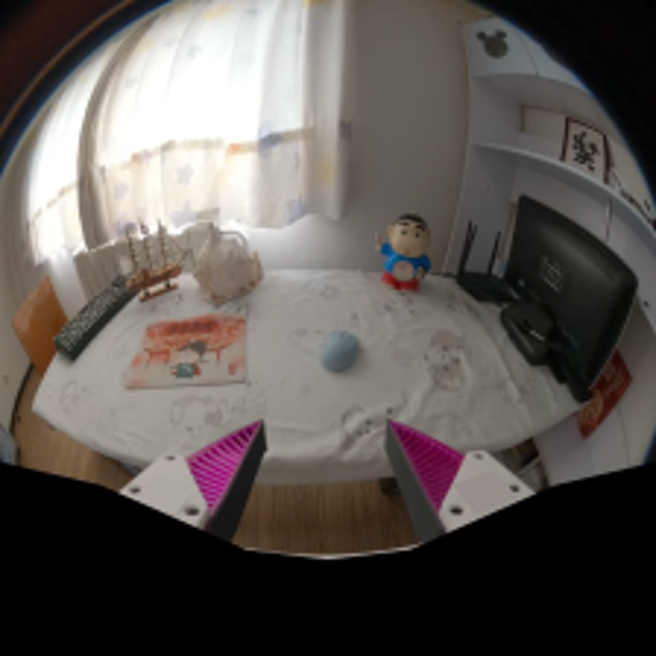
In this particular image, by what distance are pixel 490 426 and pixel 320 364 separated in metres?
0.350

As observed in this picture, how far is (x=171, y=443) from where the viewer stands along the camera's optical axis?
312 mm

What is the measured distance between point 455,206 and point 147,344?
1.117 m

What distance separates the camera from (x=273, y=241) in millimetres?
922

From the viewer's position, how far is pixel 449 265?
1009mm

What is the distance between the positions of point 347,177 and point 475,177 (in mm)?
529

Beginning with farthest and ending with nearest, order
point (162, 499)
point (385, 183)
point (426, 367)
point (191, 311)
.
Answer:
1. point (385, 183)
2. point (191, 311)
3. point (426, 367)
4. point (162, 499)

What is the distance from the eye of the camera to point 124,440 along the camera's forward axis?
0.944 ft

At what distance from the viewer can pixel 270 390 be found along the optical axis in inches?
16.65

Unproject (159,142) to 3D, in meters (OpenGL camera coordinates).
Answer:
(-0.580, 0.636, -0.538)

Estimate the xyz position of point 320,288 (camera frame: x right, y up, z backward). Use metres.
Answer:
(-0.021, 0.105, -0.696)

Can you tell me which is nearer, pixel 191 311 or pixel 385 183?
pixel 191 311

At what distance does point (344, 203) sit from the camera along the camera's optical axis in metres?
0.787

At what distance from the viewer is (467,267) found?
1.012 meters

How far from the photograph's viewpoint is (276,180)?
0.671 meters

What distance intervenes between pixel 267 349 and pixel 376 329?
24.4 centimetres

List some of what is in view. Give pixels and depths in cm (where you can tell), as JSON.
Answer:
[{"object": "cartoon doll", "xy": [408, 256], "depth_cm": 63.8}, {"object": "black keyboard", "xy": [98, 317]}, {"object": "small blue-grey mouse", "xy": [341, 349], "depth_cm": 46.8}, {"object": "orange-printed mouse mat", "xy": [188, 349], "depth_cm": 47.2}, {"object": "black monitor", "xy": [569, 294]}]

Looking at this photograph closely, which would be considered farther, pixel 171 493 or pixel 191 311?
pixel 191 311
